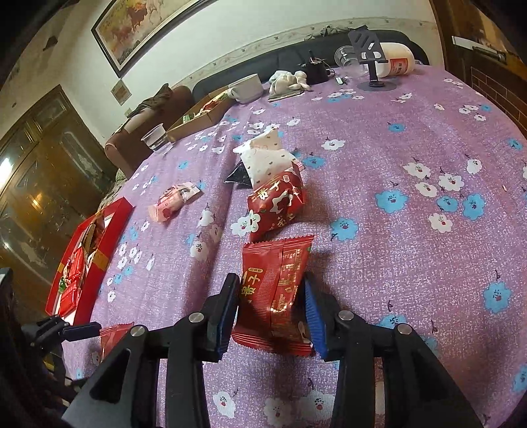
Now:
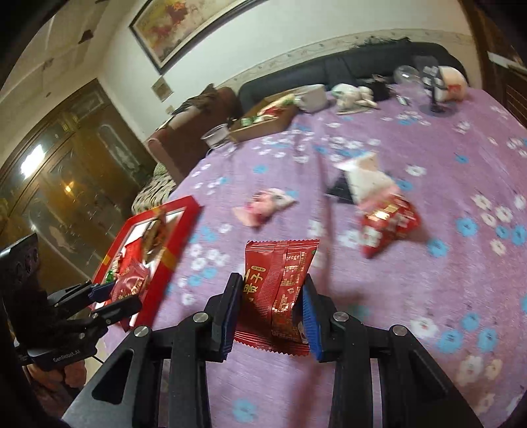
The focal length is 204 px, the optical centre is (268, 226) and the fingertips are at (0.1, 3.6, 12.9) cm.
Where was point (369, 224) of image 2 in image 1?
[252, 207]
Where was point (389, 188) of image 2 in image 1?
[286, 165]
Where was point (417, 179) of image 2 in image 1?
[332, 153]
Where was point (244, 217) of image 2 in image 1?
[155, 213]
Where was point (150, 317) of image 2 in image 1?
[86, 316]
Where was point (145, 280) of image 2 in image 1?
[80, 281]
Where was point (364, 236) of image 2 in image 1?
[250, 221]
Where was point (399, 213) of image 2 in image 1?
[285, 191]
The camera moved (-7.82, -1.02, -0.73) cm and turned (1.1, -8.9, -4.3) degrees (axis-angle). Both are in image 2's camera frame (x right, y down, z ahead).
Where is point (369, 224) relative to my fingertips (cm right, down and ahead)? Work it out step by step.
In image 1: (252, 207)
Lens distortion: too large to triangulate
Depth by eye: about 16.7 cm
Right of the camera: about 9.1 cm
Down from the camera: about -0.2 cm
Offset = (right, down, depth) - fingertips = (9.1, -0.2, 16.7) - (0.1, 3.6, 12.9) = (9.0, -3.8, 3.8) cm
Would closing now pinch that exact spot? no
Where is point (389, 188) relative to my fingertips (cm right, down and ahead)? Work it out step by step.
In image 1: (286, 165)
Lens distortion: too large to triangulate
Depth by eye: about 19.3 cm
Right of the camera: about 13.3 cm
Down from the camera: about -4.2 cm
Offset = (right, down, depth) - fingertips = (13.3, -4.2, 19.3) - (0.1, 3.6, 12.9) = (13.2, -7.8, 6.4) cm
Would closing now pinch that exact spot? no
